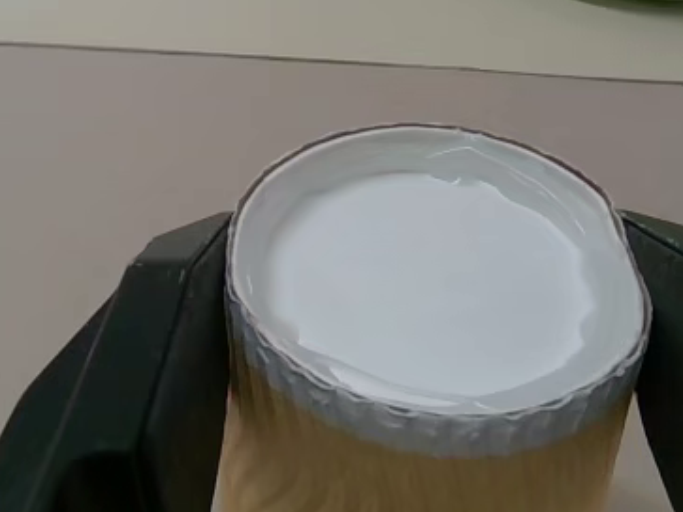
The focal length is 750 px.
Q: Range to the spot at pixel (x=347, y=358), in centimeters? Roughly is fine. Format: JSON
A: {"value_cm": 8}
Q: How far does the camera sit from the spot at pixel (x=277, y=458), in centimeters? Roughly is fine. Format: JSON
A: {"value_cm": 9}
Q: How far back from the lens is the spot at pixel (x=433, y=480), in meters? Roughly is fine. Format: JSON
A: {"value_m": 0.08}
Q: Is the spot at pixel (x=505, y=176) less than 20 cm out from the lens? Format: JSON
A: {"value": true}
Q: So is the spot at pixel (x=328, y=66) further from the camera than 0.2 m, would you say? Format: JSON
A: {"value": true}
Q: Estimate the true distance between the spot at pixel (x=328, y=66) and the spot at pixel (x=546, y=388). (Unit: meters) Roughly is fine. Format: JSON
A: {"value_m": 0.24}
